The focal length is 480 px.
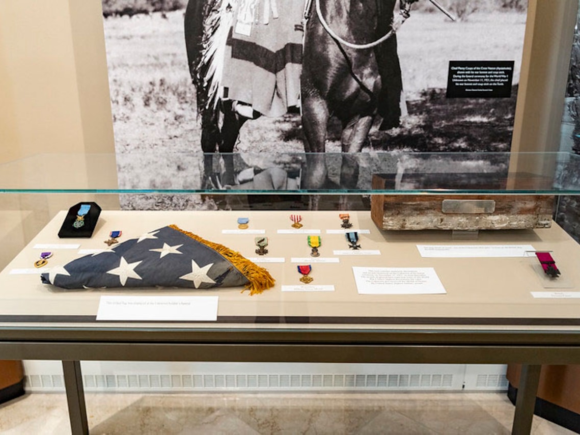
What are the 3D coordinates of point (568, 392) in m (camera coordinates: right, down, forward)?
(1.24, 0.78, 2.18)

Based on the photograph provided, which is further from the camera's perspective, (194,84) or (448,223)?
(194,84)

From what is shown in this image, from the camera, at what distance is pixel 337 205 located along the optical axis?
5.91 feet

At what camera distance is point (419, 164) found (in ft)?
5.27

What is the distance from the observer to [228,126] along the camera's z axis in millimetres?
2220

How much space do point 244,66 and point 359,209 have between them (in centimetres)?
85

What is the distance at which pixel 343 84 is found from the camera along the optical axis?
215 centimetres

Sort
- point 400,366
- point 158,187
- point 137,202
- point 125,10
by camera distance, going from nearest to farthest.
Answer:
point 158,187, point 137,202, point 125,10, point 400,366

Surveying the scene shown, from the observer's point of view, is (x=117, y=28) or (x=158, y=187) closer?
(x=158, y=187)

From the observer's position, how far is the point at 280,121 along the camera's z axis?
2.22 metres

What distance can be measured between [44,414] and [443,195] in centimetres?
210

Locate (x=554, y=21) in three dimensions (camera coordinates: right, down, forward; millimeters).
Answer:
(1175, -873, 2165)

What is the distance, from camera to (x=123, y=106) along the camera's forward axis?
217cm

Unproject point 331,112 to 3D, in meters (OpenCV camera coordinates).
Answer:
(0.19, -0.47, 2.20)

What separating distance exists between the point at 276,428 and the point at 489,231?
4.37ft

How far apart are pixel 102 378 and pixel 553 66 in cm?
263

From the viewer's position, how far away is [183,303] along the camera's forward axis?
1.34 m

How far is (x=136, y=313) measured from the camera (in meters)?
1.31

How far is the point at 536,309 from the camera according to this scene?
1311mm

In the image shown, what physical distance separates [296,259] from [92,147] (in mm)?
1306

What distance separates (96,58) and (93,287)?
1237 millimetres

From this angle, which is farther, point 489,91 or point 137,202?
point 489,91

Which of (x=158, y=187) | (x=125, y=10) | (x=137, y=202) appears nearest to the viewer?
(x=158, y=187)
